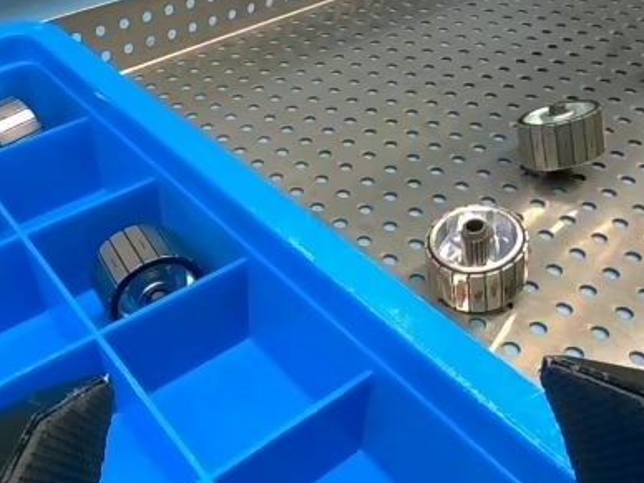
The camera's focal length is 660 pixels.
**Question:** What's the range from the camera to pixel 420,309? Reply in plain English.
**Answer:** Seen from the camera, pixel 420,309 lies at a depth of 15.8 cm.

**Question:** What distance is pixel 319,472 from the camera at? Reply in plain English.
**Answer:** The distance between the lens and pixel 319,472 is 17.6 cm.

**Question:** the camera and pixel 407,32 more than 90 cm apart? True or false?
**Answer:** false

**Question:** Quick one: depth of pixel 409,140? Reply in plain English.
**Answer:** Looking through the camera, pixel 409,140 is about 33.7 cm away.

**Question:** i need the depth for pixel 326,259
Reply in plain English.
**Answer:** Relative to the camera, pixel 326,259 sits at a depth of 17.1 cm.

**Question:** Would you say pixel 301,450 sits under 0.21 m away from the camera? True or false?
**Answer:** true

